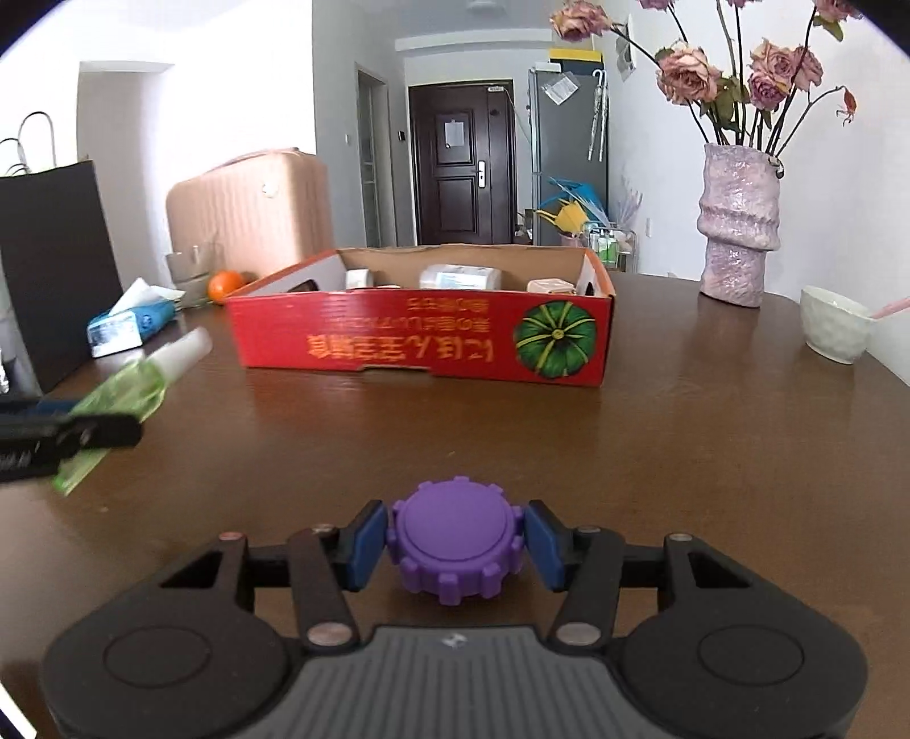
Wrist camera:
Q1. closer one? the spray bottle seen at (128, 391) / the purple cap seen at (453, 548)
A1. The purple cap.

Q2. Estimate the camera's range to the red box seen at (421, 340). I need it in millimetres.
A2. 313mm.

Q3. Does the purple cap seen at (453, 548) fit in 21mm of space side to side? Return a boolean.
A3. False

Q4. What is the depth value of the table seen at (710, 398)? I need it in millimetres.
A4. 286mm.

